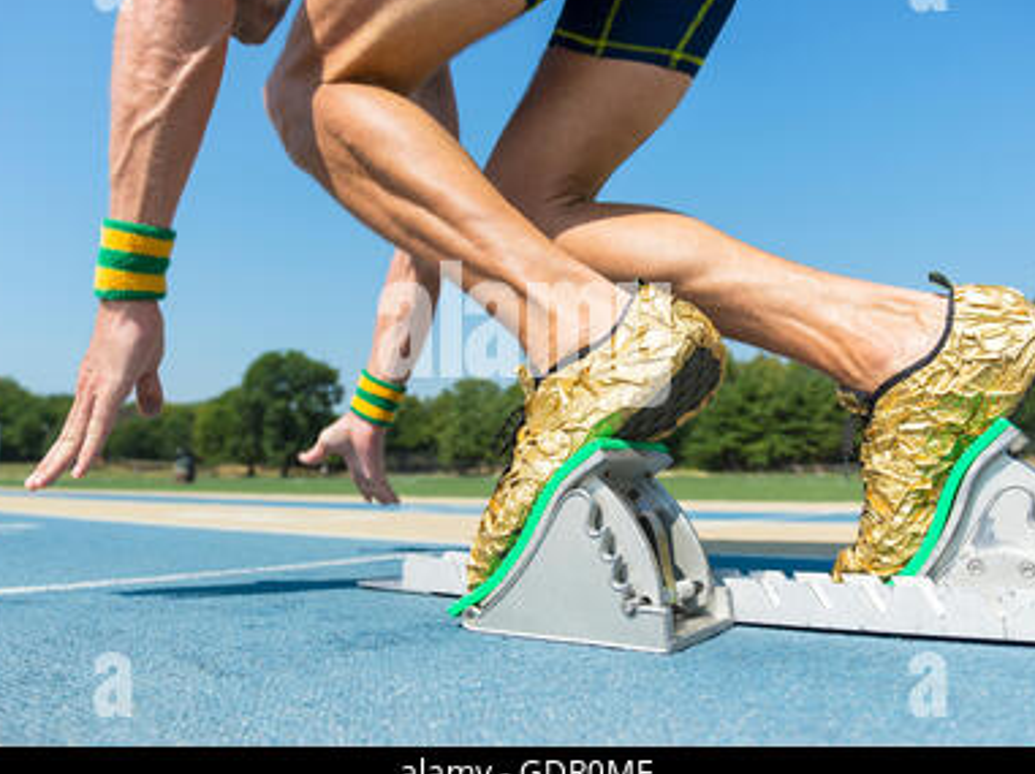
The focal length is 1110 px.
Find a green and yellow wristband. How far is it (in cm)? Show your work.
Location: (131, 262)
Endpoints: (118, 300), (145, 226)
Size in pixels = √((145 - 118)² + (300 - 226)²) = 79 px
Physical size ≈ 6.8 cm
Distance from the camera = focal length · physical size / size in pixels = 1110 · 6.8 / 79 = 95.5 cm
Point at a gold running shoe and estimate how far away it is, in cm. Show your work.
Location: (938, 416)
Endpoints: (838, 577), (1014, 291)
Size in pixels = √((1014 - 838)² + (577 - 291)²) = 336 px
Physical size ≈ 27.8 cm
Distance from the camera = focal length · physical size / size in pixels = 1110 · 27.8 / 336 = 91.8 cm
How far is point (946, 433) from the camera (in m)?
0.918
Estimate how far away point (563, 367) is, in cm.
88.9
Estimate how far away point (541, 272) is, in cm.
88.9
